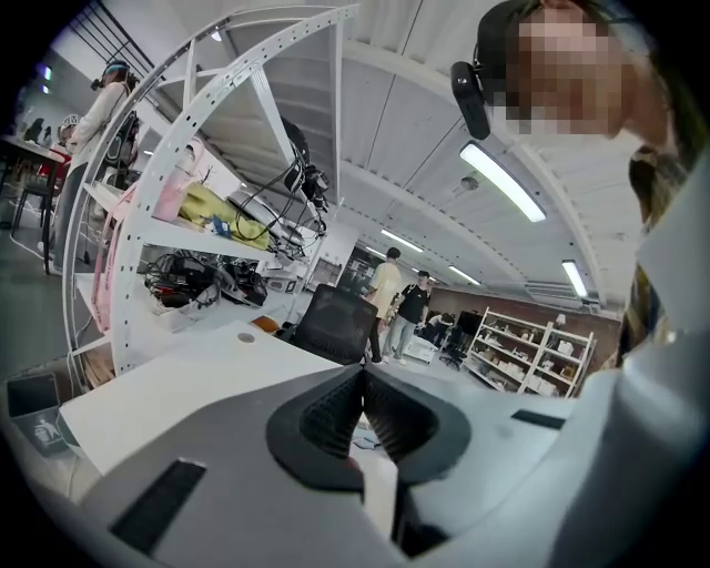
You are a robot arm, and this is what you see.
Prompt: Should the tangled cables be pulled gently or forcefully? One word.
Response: Gently

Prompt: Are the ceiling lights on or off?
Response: Switched on

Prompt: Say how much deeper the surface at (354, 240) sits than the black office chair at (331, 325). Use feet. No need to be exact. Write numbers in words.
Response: thirteen feet

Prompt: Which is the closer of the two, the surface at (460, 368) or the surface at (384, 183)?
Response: the surface at (384, 183)

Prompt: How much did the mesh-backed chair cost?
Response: I can't tell the chair's price from the photo.

